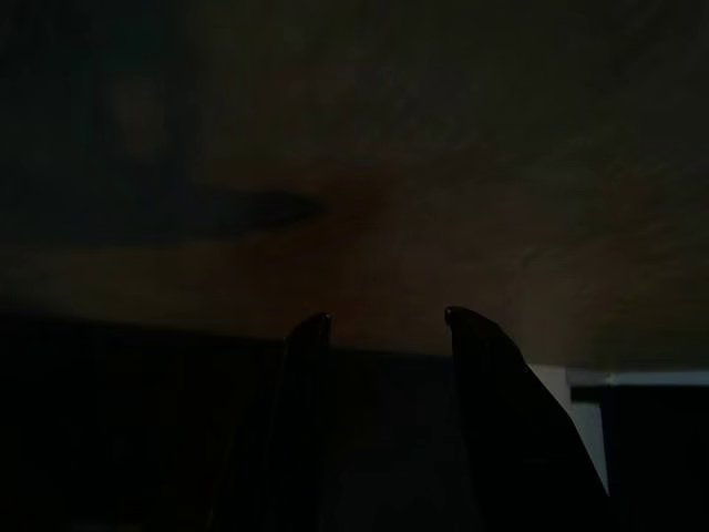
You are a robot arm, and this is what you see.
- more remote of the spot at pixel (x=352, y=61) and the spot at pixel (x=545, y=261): The spot at pixel (x=545, y=261)
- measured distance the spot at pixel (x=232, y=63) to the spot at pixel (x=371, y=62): 0.025 m
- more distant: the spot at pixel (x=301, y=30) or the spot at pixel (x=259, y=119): The spot at pixel (x=259, y=119)
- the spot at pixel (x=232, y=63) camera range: 0.080 m
